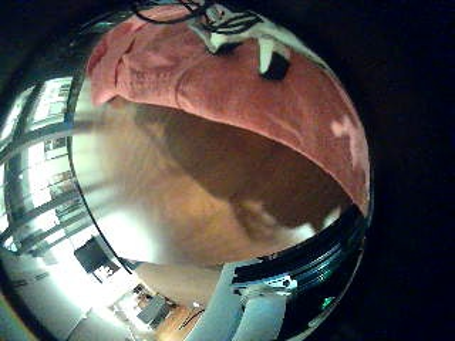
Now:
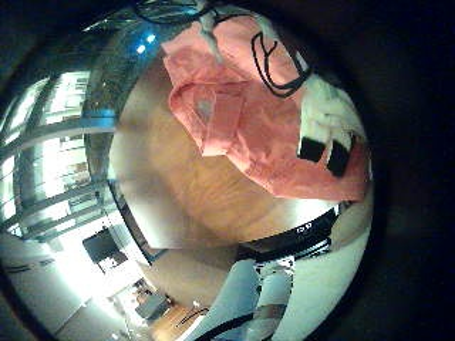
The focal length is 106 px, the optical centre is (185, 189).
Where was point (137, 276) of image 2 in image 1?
[134, 282]
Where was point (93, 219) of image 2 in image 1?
[82, 228]
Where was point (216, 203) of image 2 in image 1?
[135, 199]
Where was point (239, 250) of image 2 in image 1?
hidden
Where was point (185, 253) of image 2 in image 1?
[175, 256]
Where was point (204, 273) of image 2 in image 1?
[197, 274]
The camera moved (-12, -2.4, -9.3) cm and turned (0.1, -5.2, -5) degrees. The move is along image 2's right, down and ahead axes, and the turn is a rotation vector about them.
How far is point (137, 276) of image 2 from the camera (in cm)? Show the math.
In image 1: (134, 282)
Lens distortion: too large to triangulate
Estimated depth ≈ 486.6 cm
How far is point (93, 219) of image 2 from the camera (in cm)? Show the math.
In image 1: (82, 228)
Lens distortion: too large to triangulate
Estimated depth ≈ 316.2 cm
